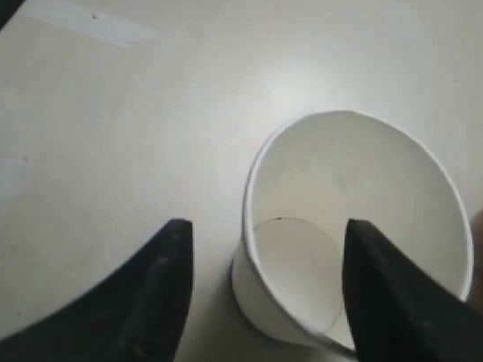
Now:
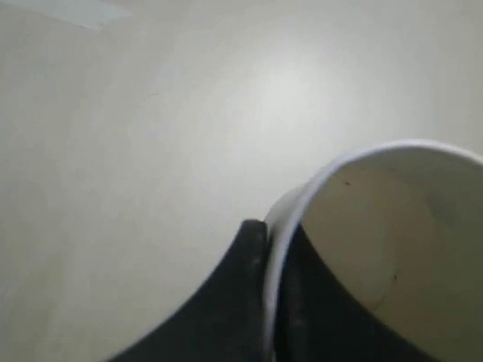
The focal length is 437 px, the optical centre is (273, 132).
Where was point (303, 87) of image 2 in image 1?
[312, 104]
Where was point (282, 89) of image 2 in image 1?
[293, 105]
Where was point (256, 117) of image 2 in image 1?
[269, 130]
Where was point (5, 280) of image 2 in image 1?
[42, 270]
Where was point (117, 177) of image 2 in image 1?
[143, 181]
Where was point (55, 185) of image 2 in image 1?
[87, 187]
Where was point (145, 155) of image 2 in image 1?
[167, 162]
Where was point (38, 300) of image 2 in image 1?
[71, 289]
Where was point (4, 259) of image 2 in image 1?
[42, 251]
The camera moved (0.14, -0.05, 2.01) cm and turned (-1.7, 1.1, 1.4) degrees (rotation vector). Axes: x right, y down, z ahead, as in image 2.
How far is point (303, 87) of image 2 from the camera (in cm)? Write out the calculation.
Same point in image 1: (312, 104)
Lens distortion: small
With the camera's turn undone = (312, 104) rotated by (1.7, -1.1, -1.4) degrees = (303, 90)
Disparity in y = 90 - 87 = 3 px, too small to triangulate
Depth ≈ 24.4 cm
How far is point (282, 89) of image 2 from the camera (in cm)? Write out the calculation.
Same point in image 1: (293, 105)
Lens distortion: small
With the camera's turn undone = (293, 105) rotated by (1.7, -1.1, -1.4) degrees = (284, 92)
Disparity in y = 92 - 89 = 3 px, too small to triangulate
Depth ≈ 24.0 cm
